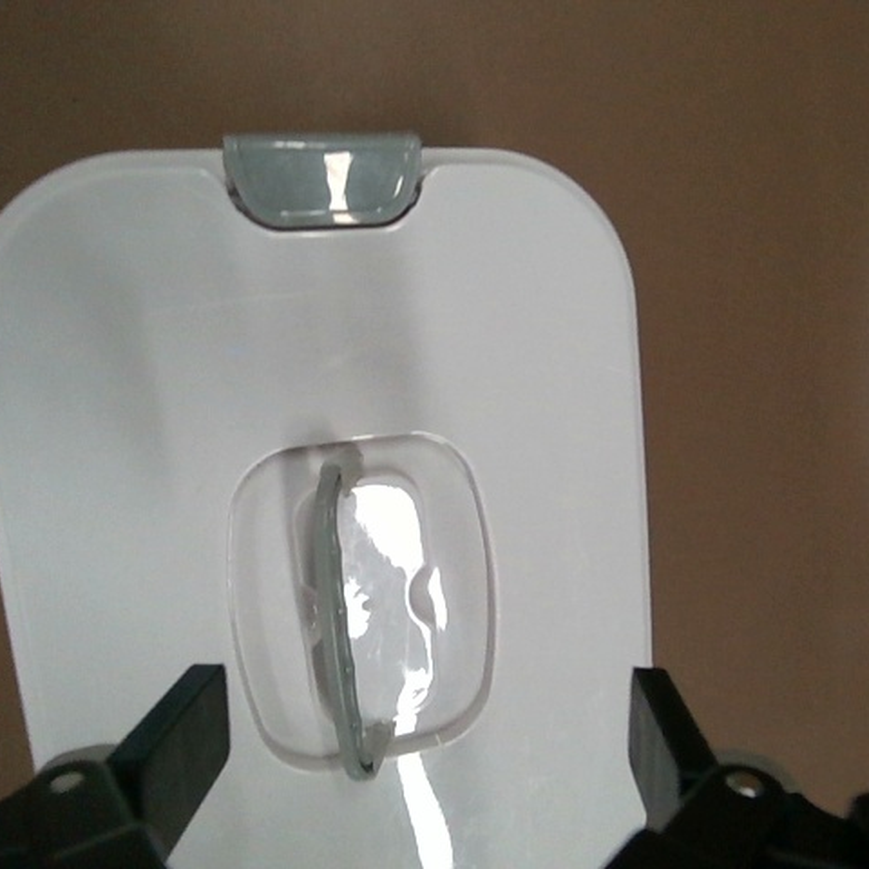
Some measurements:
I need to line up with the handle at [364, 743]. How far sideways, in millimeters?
Left by 31 mm

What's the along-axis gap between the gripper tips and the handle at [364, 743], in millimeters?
Approximately 94 mm

